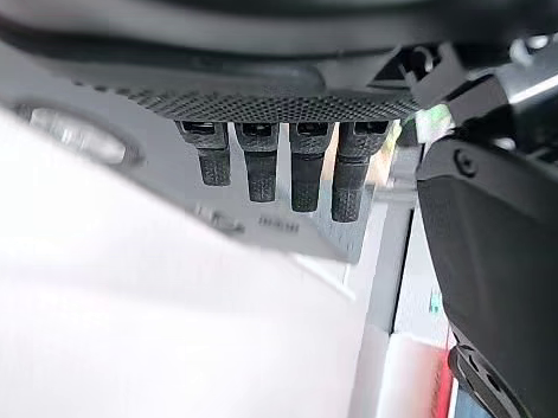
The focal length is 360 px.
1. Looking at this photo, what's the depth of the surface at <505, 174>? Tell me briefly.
The surface at <505, 174> sits about 6.1 cm away.
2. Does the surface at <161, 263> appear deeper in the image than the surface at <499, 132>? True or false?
true
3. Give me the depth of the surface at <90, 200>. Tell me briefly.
72.5 cm or so.
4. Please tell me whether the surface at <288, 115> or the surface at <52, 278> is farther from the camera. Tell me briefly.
The surface at <52, 278> is more distant.
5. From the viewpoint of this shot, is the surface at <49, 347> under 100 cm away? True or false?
true
